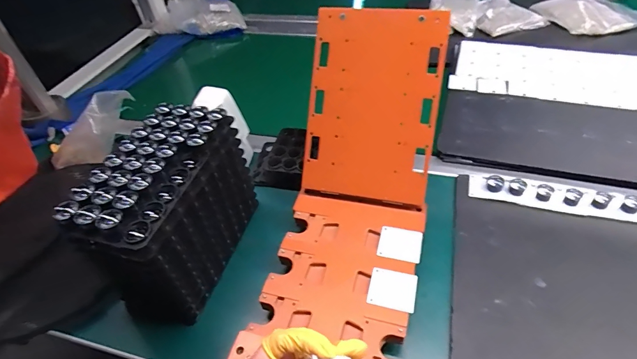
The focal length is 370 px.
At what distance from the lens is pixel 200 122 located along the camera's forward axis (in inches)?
16.50

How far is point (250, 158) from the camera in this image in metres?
0.597

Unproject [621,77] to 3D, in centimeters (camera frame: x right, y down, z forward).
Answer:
(53.8, -18.1, 65.5)

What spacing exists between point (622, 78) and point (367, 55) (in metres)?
0.518

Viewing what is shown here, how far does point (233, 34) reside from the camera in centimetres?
96.0

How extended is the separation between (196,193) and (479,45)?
67.1cm

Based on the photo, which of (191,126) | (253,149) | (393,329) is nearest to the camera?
(393,329)

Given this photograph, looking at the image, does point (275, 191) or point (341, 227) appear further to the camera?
point (275, 191)

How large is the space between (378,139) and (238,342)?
283 millimetres

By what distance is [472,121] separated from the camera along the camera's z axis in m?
0.616

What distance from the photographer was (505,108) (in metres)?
0.631

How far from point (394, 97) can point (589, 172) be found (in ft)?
1.031

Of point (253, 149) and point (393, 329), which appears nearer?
point (393, 329)

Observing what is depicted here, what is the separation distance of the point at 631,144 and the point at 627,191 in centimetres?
9.5

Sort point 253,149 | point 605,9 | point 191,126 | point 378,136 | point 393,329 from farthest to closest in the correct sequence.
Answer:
point 605,9 → point 253,149 → point 378,136 → point 191,126 → point 393,329

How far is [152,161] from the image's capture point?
1.224 ft

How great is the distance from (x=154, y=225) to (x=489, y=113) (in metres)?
0.549

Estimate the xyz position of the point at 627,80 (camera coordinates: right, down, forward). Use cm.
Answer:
(54.3, -17.5, 64.9)

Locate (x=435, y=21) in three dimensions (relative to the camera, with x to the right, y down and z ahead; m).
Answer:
(0.137, -0.185, 0.433)

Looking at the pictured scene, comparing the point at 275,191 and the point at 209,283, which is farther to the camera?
the point at 275,191

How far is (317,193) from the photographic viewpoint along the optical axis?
0.499 metres

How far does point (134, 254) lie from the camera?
0.331 metres

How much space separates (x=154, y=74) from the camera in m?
0.868
